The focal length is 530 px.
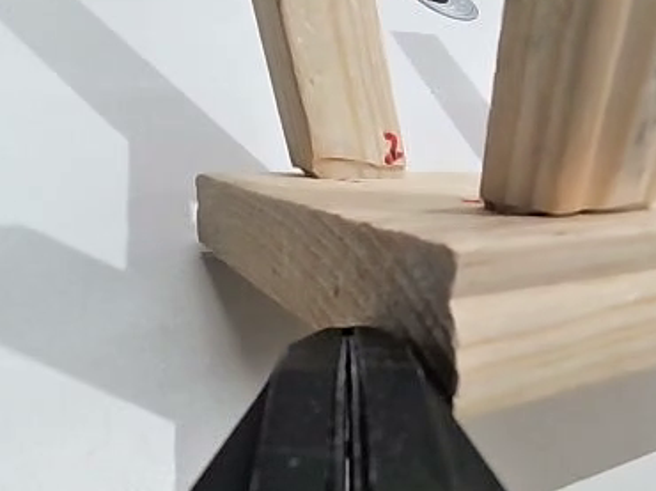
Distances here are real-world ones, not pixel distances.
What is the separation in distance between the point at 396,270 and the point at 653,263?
1.85 inches

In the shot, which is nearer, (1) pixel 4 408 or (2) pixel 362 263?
(2) pixel 362 263

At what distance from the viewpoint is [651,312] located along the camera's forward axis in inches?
3.59

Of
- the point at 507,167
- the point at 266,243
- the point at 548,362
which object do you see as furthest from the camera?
the point at 266,243

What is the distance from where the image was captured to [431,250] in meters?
0.079

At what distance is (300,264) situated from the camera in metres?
0.123

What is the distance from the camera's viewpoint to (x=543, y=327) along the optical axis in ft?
0.264

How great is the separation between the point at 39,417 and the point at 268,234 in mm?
80

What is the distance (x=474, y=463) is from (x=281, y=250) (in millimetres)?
82

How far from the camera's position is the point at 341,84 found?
188 mm

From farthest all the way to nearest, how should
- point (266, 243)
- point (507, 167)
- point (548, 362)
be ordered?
point (266, 243) > point (507, 167) > point (548, 362)

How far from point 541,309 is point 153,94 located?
0.232 meters

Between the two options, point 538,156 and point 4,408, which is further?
point 4,408

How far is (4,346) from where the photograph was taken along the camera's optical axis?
0.156m

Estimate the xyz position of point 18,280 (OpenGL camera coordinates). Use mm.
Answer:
(-97, -12, -174)

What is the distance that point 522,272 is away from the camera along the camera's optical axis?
8.0cm

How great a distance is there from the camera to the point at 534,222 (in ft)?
0.311

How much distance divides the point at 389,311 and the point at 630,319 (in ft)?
0.137

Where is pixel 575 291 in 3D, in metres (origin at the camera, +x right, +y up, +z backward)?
(0.040, -0.007, -0.084)

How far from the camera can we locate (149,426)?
0.150 meters

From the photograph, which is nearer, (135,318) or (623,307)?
(623,307)

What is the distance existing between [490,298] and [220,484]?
1.79 inches

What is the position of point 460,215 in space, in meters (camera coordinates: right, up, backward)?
(0.025, 0.006, -0.104)
